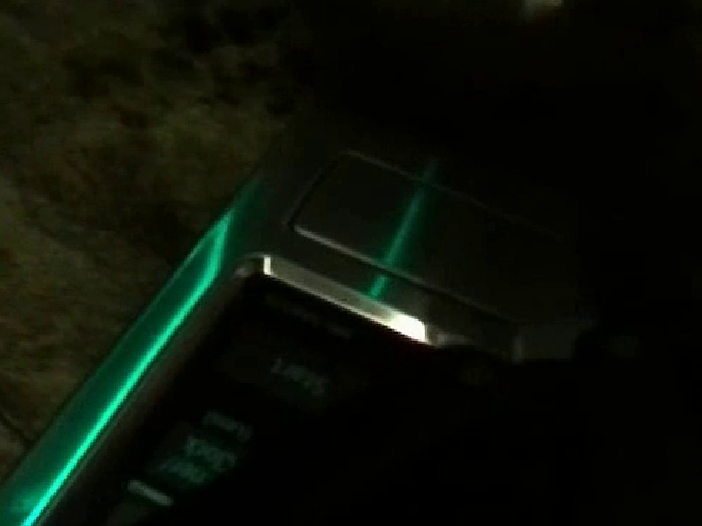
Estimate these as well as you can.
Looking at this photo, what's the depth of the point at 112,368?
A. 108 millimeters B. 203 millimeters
B. 203 millimeters
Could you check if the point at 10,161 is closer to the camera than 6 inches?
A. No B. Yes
A. No
